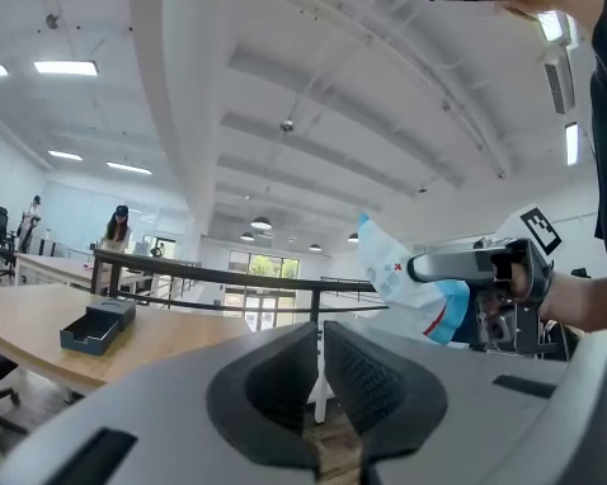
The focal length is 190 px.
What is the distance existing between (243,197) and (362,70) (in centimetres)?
528.0

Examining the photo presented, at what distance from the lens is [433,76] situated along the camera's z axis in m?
1.52

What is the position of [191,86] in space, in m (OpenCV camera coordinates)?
(-1.118, -1.449, 1.364)

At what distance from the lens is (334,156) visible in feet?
13.65

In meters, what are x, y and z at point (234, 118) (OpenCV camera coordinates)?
(-1.444, -2.455, 3.313)

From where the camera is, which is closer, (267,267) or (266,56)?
(266,56)

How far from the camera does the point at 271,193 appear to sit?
20.868 feet

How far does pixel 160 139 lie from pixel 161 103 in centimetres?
57.8

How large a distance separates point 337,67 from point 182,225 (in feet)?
22.77

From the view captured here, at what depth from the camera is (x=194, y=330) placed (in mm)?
801

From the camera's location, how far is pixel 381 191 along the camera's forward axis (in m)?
5.58

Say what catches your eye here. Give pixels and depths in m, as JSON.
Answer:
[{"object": "packet", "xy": [405, 278], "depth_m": 0.174}]

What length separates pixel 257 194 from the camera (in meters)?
6.27

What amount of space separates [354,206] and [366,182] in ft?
5.22

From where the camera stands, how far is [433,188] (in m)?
4.69

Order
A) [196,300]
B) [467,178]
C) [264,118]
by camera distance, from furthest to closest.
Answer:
1. [196,300]
2. [467,178]
3. [264,118]

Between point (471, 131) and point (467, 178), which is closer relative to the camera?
point (471, 131)

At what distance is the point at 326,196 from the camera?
584.2cm
